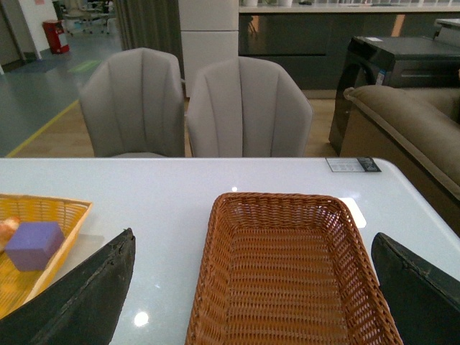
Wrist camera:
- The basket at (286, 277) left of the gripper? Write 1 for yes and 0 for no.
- 0
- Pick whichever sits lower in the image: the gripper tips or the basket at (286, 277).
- The basket at (286, 277).
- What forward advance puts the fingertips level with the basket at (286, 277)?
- 0.254 meters.
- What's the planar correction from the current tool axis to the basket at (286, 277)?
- Right by 0.085 meters, down by 0.317 meters.
